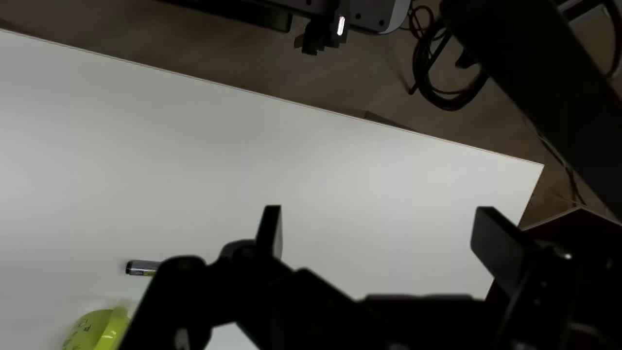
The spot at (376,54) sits 125.9 centimeters from the camera.
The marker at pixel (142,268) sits 48.5 centimeters from the camera.
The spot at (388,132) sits 52.1 centimeters from the camera.
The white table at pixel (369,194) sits 54.4 centimeters from the camera.
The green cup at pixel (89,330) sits 46.7 centimeters from the camera.
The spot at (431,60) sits 129.0 centimeters from the camera.
